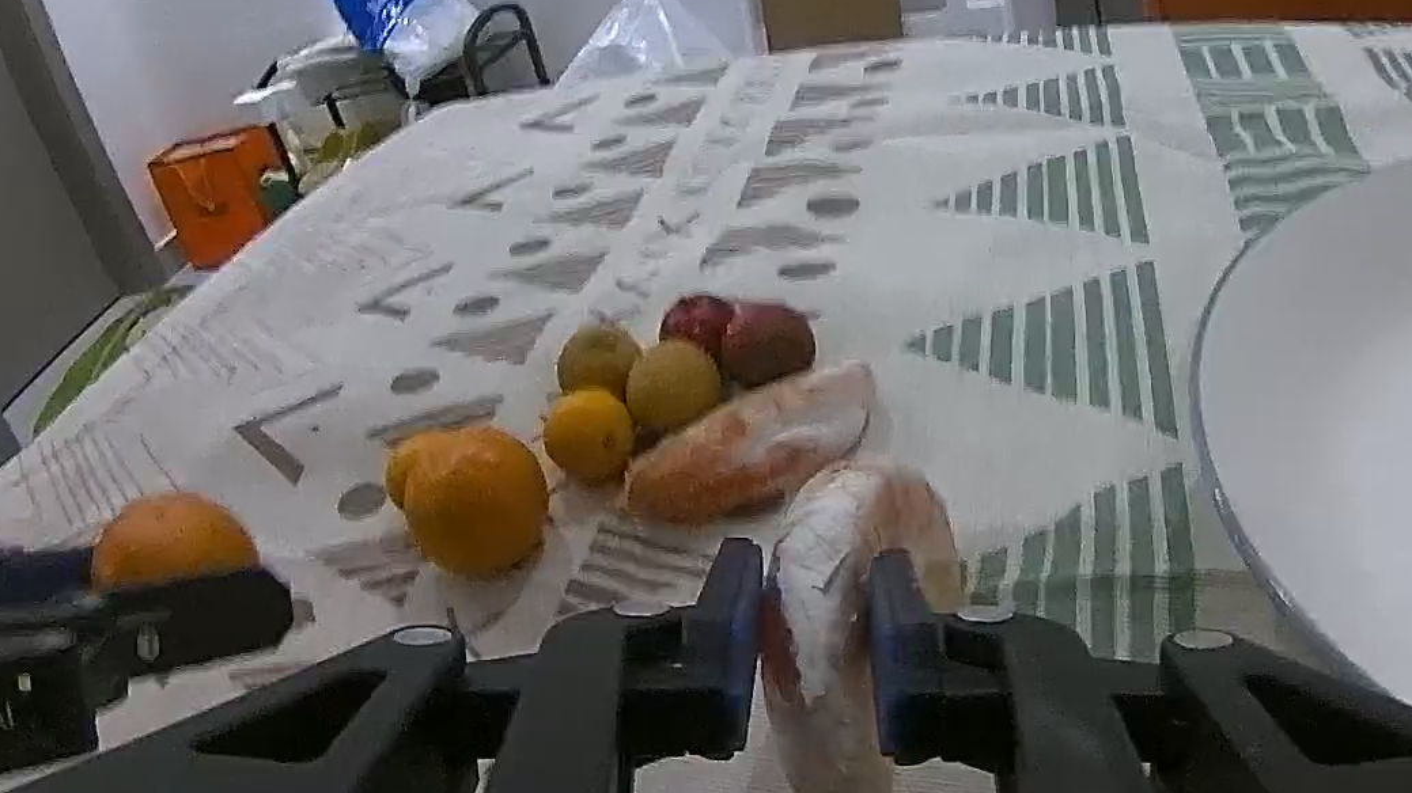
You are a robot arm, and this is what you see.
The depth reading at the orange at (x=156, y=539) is 18.0cm.
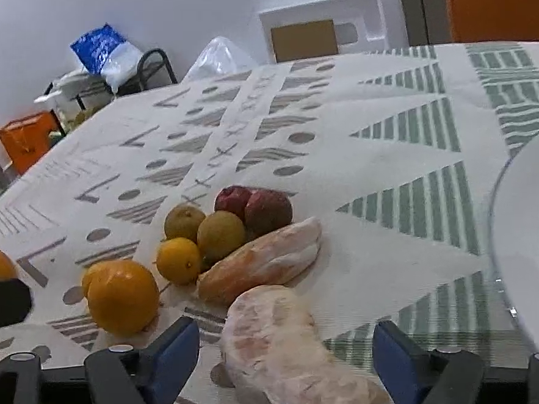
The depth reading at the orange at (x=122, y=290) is 21.1cm.
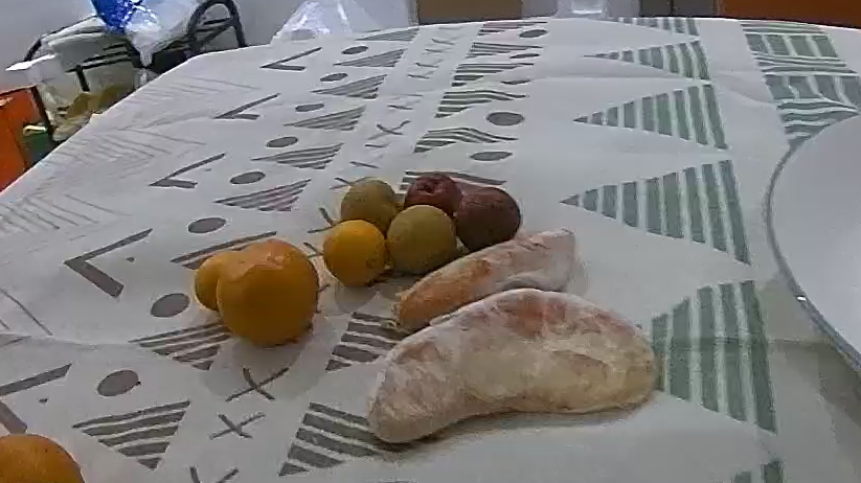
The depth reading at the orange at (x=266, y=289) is 26.6cm.
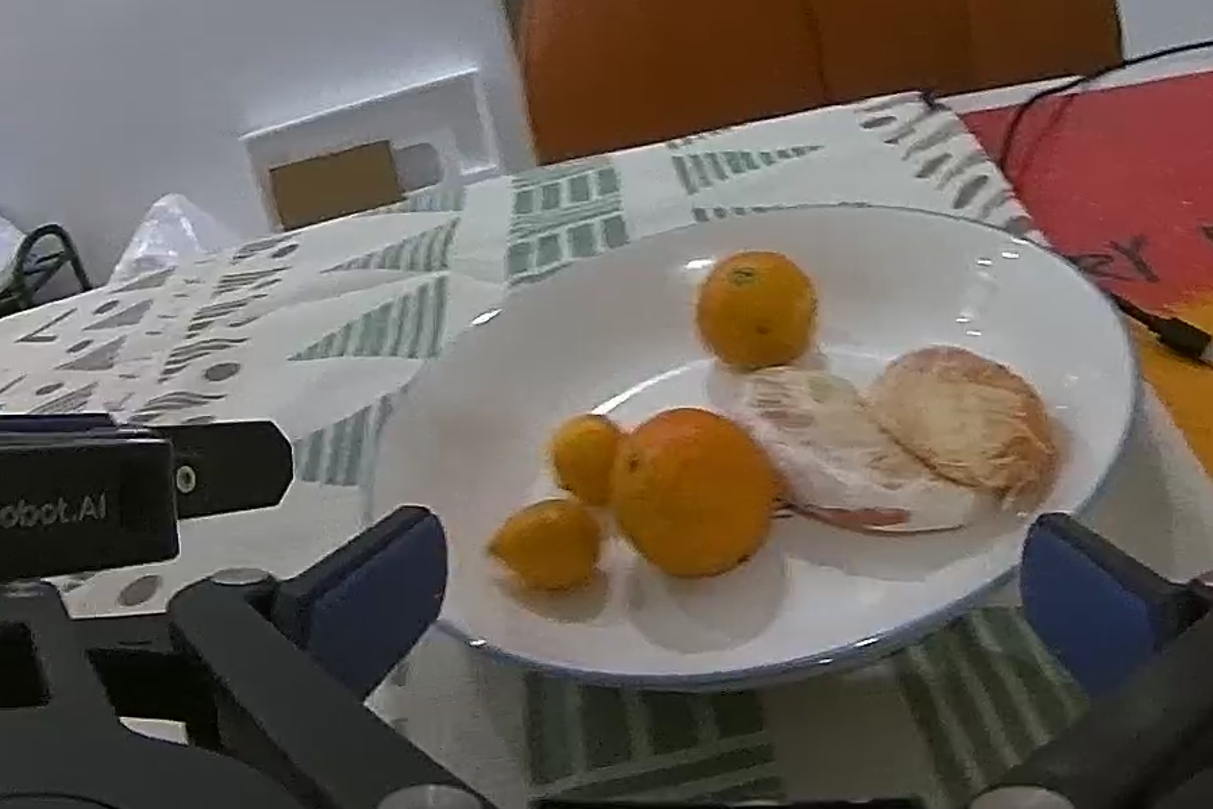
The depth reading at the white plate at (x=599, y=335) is 33.9cm.
